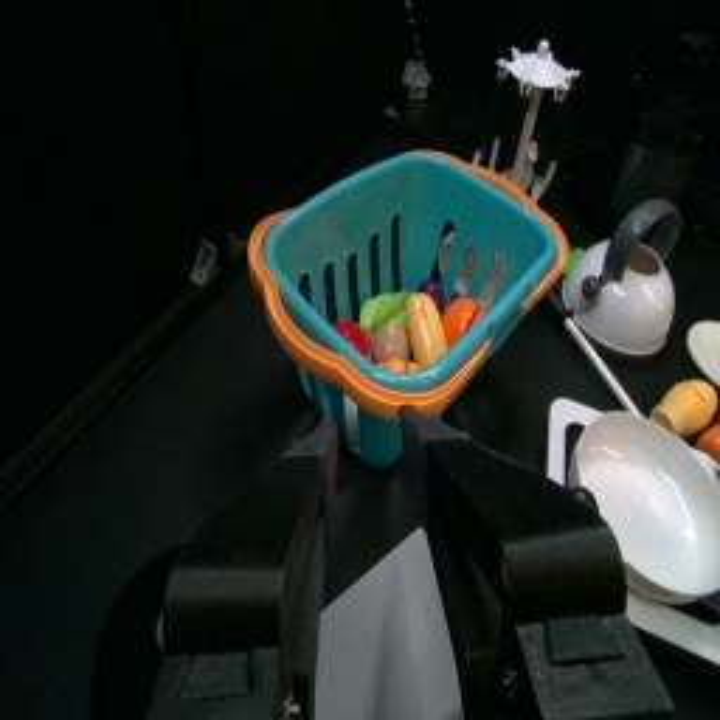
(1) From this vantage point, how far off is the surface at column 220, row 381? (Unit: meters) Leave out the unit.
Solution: 0.459
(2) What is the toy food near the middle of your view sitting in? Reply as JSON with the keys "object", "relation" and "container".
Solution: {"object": "toy food", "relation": "in", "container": "teal basket with an orange rim"}
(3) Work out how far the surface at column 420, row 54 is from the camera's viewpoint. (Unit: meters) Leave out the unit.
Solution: 0.861
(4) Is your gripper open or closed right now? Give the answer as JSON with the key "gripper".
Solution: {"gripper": "open"}
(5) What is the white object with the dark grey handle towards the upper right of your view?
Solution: It is a toy kettle.
